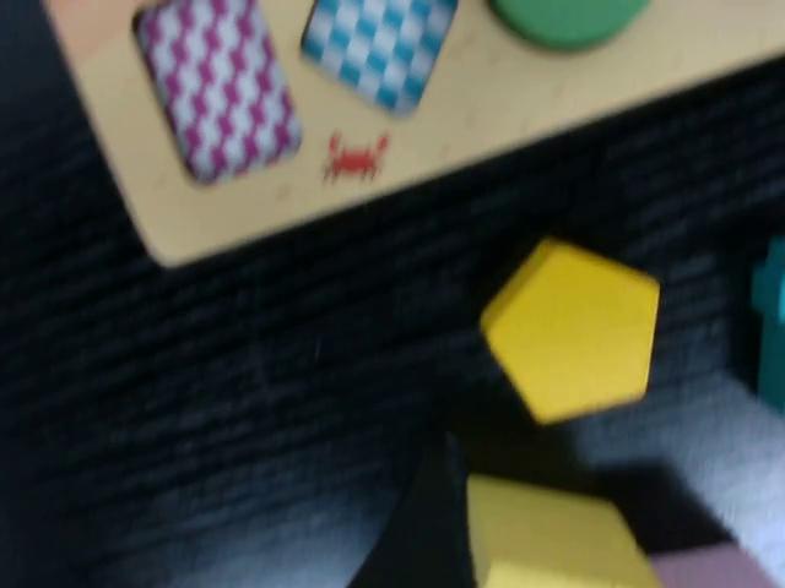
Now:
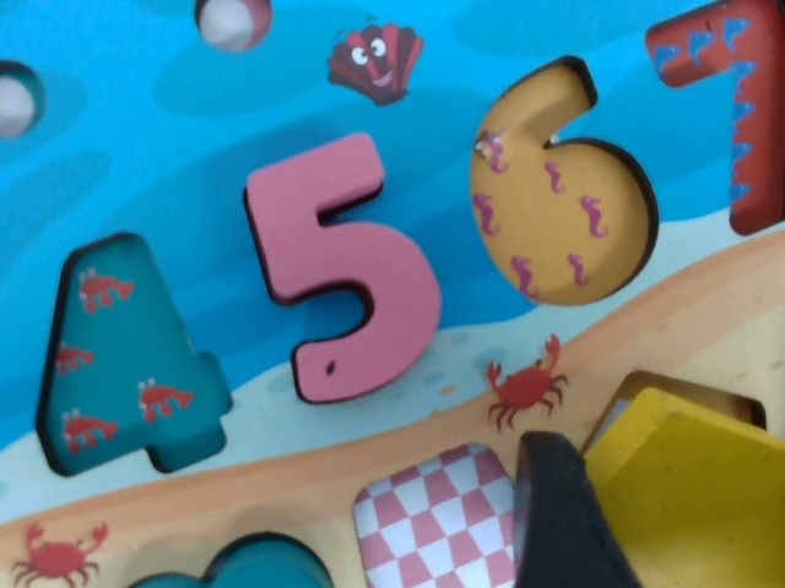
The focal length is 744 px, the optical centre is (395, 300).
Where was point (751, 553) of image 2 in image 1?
out of view
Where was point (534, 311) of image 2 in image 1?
out of view
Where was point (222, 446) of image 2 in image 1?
out of view
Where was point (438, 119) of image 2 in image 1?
out of view
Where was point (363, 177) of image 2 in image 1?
out of view
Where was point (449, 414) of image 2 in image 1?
out of view
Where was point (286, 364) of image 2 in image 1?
out of view
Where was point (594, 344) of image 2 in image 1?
out of view
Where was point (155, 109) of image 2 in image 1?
out of view
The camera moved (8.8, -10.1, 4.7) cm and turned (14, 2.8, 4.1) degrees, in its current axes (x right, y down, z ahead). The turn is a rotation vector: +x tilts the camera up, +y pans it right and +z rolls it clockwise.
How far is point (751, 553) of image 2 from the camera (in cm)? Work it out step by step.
In image 1: out of view, so can't triangulate
Estimated depth ≈ 11.7 cm
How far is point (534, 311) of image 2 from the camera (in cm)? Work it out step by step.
In image 1: out of view, so can't triangulate
Estimated depth ≈ 13.8 cm
